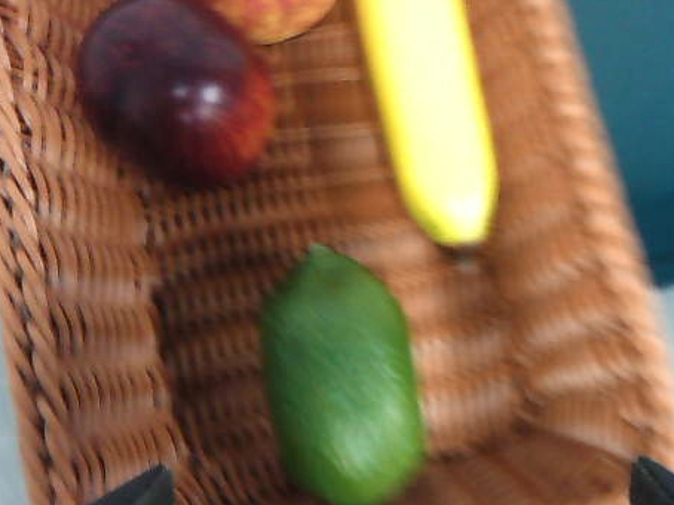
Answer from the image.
Of the banana and the avocado, the object located closer to the end-effector's fingertips is the avocado.
Left/right direction to push the basket at pixel (58, 334) to the avocado: right.
Toward the banana, the basket at pixel (58, 334) must move in the image in this vertical direction: up.
